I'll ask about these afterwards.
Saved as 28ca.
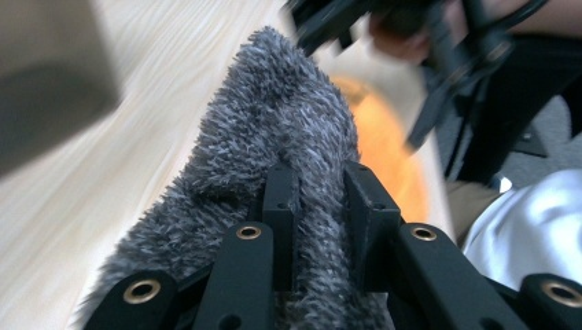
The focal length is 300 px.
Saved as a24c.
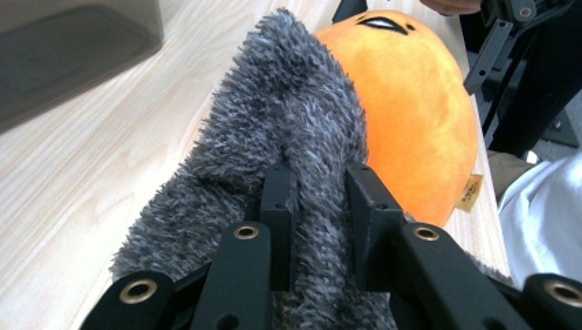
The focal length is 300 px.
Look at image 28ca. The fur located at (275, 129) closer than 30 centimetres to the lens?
yes
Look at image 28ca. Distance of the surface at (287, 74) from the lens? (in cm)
Its depth is about 11.9 centimetres.
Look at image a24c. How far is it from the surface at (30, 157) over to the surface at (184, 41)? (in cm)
It's about 16.3 centimetres.
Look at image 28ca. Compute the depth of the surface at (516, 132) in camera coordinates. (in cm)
Somewhere near 43.7 centimetres.
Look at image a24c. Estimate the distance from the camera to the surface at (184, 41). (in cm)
The camera is 29.0 centimetres from the surface at (184, 41).
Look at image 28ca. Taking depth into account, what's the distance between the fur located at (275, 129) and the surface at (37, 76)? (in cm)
Approximately 21.9 centimetres.
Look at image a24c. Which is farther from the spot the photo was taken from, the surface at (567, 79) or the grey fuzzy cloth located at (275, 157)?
The surface at (567, 79) is the more distant one.
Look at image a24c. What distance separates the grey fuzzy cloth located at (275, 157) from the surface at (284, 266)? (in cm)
My estimate is 3.6 centimetres.
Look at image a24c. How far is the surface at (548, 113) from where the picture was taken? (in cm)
It's 43.0 centimetres away.
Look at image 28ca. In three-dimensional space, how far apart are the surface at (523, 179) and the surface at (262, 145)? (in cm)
About 139.3 centimetres.
